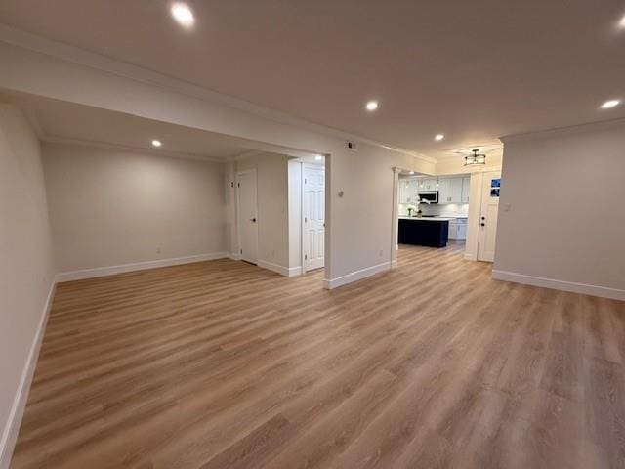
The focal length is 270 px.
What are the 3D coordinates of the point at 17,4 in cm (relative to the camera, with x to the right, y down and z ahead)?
(-170, -132, 154)

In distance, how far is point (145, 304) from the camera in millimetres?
3688

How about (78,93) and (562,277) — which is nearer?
(78,93)

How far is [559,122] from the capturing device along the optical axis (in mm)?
3744

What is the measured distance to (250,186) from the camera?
5918 millimetres

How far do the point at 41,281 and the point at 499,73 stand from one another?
5.24m

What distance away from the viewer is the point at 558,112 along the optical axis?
131 inches

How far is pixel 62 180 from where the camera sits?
464cm

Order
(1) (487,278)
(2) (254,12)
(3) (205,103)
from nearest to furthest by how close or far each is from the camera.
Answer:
(2) (254,12) → (3) (205,103) → (1) (487,278)

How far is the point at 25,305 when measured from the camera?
2.26 meters

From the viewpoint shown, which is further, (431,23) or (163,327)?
(163,327)

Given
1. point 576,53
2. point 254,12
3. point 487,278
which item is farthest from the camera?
point 487,278

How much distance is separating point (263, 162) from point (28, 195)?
11.5 ft

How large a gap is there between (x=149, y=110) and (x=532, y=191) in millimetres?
5469

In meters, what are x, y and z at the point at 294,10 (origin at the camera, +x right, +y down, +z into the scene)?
(-0.11, -1.34, 1.59)

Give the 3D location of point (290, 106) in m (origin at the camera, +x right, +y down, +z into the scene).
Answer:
(-0.25, -1.47, 3.09)

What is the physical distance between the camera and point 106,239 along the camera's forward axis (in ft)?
16.8

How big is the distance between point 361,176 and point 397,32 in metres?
2.98

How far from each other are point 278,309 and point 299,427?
6.19 feet

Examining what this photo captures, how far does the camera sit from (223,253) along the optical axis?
683 cm

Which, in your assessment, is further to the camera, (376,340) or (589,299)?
(589,299)

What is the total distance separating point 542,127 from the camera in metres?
3.97

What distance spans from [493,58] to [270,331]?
125 inches
